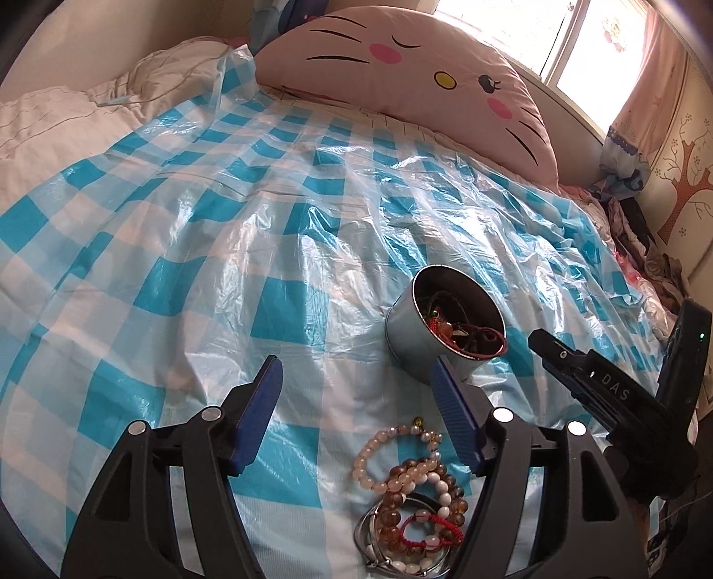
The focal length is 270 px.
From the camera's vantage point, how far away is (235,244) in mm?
222

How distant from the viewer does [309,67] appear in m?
0.584

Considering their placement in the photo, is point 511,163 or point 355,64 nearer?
point 355,64

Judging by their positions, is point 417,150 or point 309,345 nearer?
point 309,345

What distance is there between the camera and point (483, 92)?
2.017ft

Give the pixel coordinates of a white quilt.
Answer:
(58,120)

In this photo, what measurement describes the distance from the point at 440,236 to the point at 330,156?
249mm

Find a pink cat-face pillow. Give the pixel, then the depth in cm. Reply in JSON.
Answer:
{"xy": [423, 75], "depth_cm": 60.6}

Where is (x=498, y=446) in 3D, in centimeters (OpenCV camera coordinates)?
(4.2, 4.6, 6.3)

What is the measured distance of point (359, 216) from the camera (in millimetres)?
309

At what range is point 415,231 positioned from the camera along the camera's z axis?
0.334 m

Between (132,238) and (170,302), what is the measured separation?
0.083m

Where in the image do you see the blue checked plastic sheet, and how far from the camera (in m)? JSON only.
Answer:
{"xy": [223, 249], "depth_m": 0.214}

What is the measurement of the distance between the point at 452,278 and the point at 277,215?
0.184 meters

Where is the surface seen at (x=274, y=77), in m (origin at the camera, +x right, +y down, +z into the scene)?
(-0.234, -0.621, 0.601)

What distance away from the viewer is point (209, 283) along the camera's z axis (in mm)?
187

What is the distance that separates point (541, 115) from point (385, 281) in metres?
1.192

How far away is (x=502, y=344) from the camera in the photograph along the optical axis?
0.201 meters

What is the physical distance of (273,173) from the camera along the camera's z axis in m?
0.334

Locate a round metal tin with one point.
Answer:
[439,332]

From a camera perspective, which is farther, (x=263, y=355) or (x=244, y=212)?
(x=244, y=212)
